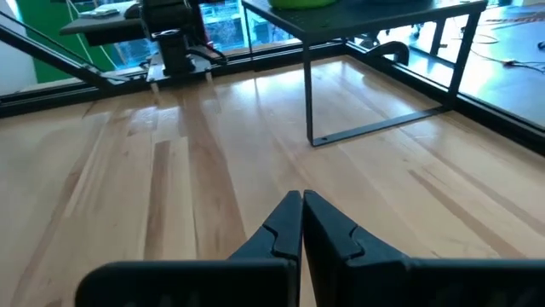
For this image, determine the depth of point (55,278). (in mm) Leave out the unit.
228

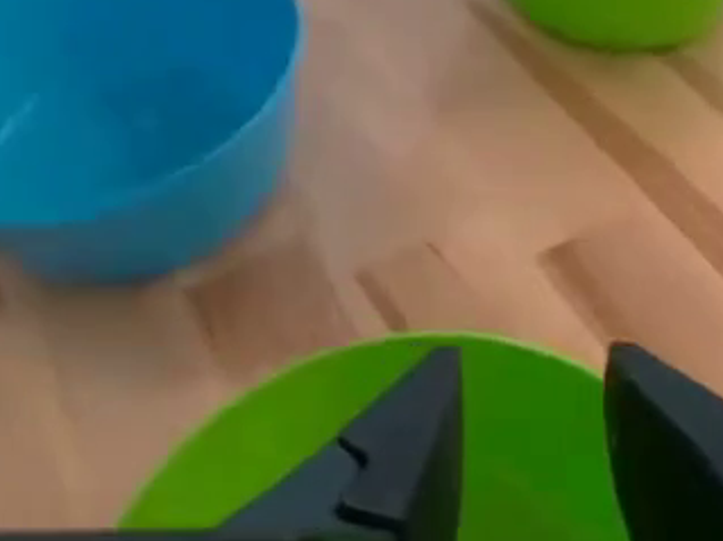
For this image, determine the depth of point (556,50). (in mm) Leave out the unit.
259

